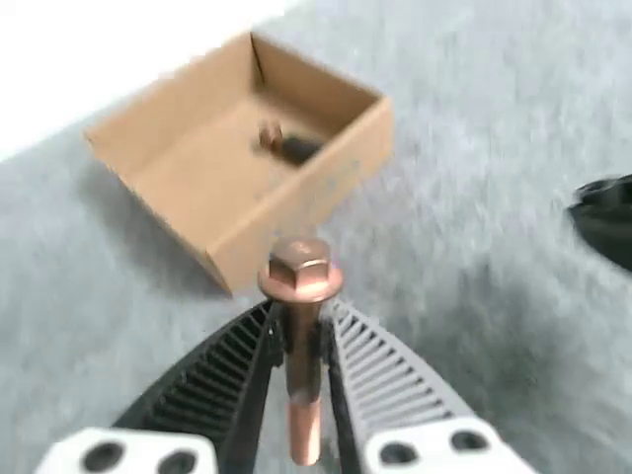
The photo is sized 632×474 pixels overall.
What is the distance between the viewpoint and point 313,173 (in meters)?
0.264

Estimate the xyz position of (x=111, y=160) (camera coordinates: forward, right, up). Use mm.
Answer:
(324, -148, 55)

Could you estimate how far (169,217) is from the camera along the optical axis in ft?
1.062

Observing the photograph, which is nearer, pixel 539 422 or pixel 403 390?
pixel 403 390

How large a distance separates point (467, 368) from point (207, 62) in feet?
0.913

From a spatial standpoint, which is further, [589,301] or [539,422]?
[589,301]

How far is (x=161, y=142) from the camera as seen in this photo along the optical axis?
349 mm

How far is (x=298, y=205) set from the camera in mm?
270

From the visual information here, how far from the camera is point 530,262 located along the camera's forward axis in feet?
0.858

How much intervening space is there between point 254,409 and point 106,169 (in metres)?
0.329

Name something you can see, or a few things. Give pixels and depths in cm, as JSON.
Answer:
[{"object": "copper-coloured hex-head bolt", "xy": [301, 272], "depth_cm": 11.5}]

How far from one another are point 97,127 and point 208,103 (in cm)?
8.8

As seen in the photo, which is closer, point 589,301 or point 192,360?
point 192,360

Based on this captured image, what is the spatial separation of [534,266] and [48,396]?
0.293 m

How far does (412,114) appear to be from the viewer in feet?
1.144

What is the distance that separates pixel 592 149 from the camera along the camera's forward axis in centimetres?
30.1

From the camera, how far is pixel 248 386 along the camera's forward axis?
93 millimetres

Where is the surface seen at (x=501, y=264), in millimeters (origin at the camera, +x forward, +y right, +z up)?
(264, 110, -16)
